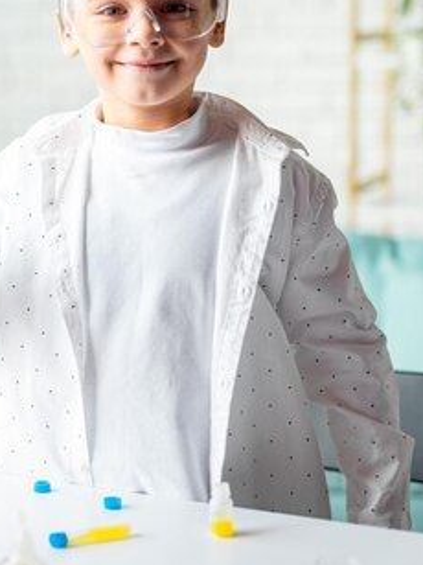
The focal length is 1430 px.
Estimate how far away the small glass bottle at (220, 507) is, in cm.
150.8
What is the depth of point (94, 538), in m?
1.49
